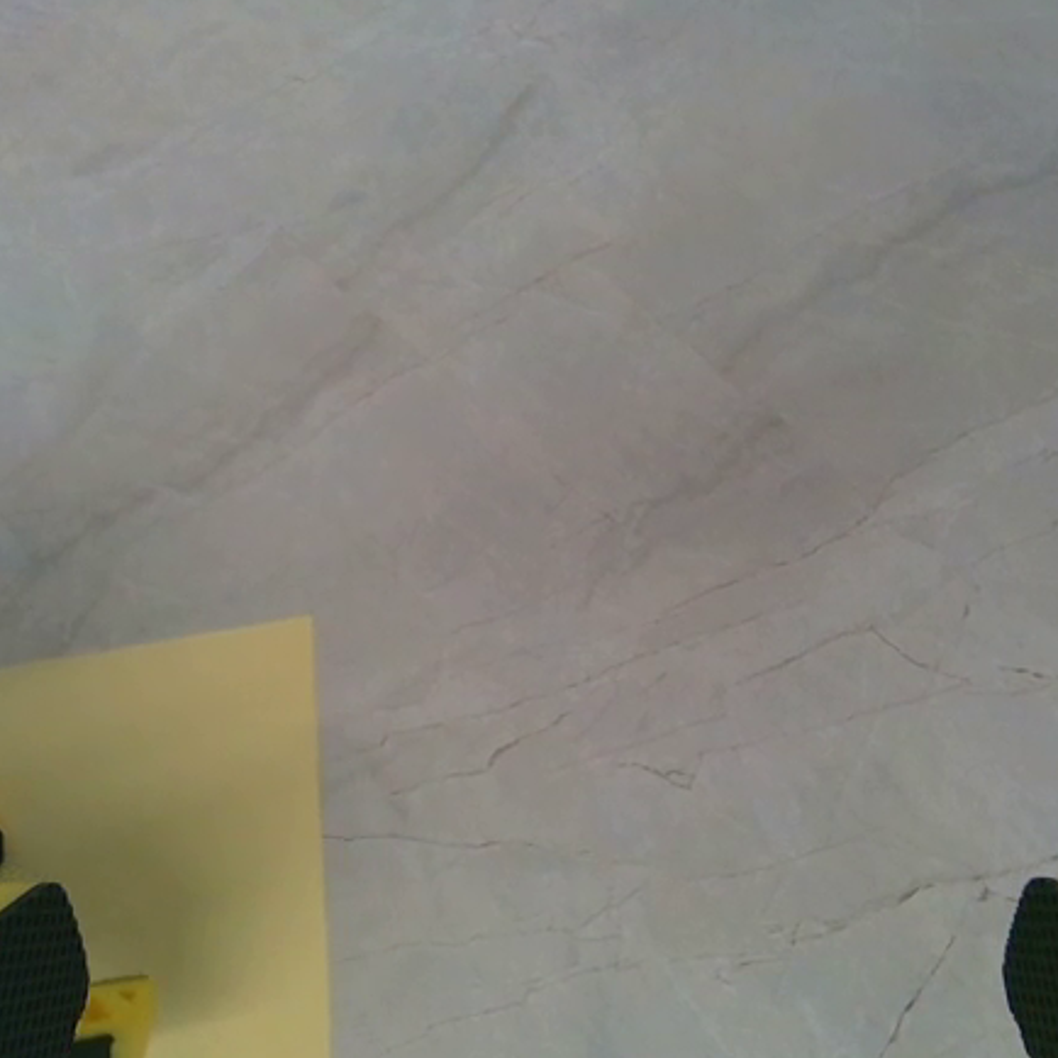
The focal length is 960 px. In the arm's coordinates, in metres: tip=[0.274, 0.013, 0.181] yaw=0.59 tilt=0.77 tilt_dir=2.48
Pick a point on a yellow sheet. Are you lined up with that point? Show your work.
Yellow sheet: at (145, 773)
Where the gripper would land if lowered straight down: (730, 867)
Error right in the picture: about -0.188 m
Error up in the picture: about 0.028 m
Picture right, in the arm's axes = (cos(yaw), sin(yaw)) = (cos(0.59), sin(0.59)) = (0.831, 0.556)
Picture up, in the arm's axes = (-sin(yaw), cos(yaw)) = (-0.556, 0.831)
Move = error right * picture right + error up * picture up = -0.188 * (0.831, 0.556) + 0.028 * (-0.556, 0.831) = (-0.172, -0.081) m
Target = tip + move = (0.274, 0.013) + (-0.172, -0.081) = (0.102, -0.068) m
Length of the move = sqrt((-0.172)^2 + (-0.081)^2) = 0.190 m
Lined up (within 0.02 m)? 0.190 >= 0.02, so no
